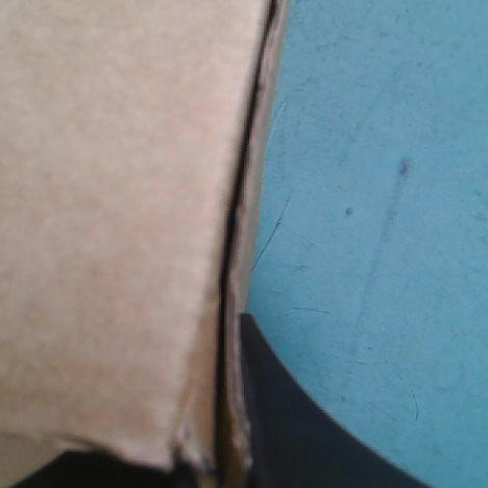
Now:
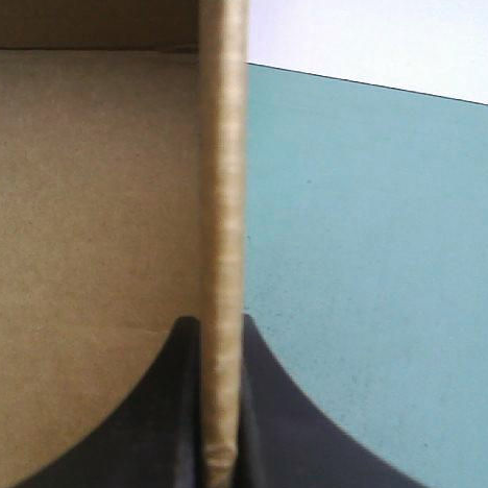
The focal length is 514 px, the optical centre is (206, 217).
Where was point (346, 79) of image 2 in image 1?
out of view
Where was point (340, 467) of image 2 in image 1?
on the gripper
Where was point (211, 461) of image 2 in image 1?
moved
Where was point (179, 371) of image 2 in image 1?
on the gripper
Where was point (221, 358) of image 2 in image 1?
moved
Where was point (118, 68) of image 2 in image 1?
out of view
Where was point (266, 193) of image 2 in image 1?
out of view
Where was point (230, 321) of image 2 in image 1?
moved
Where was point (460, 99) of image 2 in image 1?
out of view
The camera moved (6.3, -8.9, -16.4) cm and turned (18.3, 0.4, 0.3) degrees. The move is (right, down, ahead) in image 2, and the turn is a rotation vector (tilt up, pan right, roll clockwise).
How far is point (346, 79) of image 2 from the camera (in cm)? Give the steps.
In image 1: out of view, so can't triangulate
Estimated depth ≈ 58.6 cm
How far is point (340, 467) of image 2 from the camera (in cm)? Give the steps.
In image 1: it moves with the camera, so can't triangulate
Estimated depth ≈ 6.4 cm
